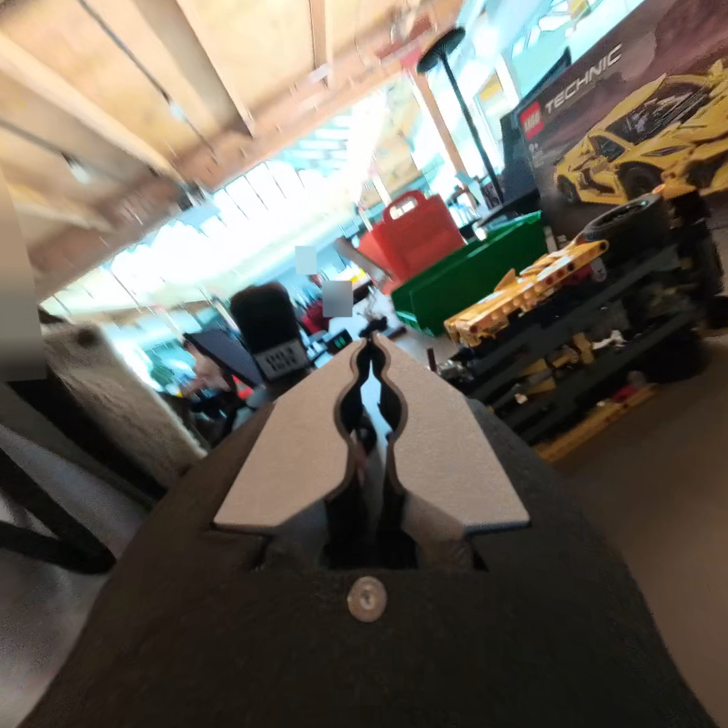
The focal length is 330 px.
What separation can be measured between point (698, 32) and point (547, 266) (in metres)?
0.355

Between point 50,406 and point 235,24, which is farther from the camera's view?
point 235,24

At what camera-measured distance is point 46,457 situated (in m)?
0.255

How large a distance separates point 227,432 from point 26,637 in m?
0.599

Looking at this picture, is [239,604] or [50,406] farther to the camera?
[50,406]

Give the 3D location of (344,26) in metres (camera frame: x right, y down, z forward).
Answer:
(-0.231, -4.201, 4.256)

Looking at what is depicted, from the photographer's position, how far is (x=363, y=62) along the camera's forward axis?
4.758 m

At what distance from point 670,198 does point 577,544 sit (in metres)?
0.262

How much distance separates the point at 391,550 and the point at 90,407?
0.862 feet

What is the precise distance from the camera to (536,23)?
4.429m

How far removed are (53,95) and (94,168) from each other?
1623mm

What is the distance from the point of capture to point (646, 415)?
8.61 inches

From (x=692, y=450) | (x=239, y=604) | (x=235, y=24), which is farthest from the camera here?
(x=235, y=24)

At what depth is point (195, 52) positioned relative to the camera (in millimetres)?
3374

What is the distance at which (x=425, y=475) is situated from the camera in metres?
0.072

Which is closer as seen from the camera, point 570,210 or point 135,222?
point 570,210

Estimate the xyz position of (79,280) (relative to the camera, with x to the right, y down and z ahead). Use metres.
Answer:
(-4.226, -1.220, 5.073)

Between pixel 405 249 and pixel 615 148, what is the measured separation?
744 millimetres

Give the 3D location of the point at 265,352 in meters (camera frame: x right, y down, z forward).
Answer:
(-0.081, -0.008, 0.275)

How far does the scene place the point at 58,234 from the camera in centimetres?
468.1

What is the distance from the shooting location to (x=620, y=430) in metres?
0.220

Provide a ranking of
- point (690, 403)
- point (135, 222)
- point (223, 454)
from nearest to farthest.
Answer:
point (223, 454) → point (690, 403) → point (135, 222)

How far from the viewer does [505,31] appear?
463.6cm
